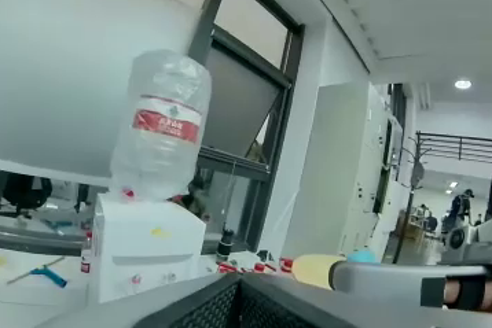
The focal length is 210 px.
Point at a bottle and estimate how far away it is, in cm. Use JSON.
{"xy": [169, 87], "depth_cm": 53.5}
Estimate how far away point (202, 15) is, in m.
1.147
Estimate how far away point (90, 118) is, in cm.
91.8
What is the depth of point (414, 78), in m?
1.907
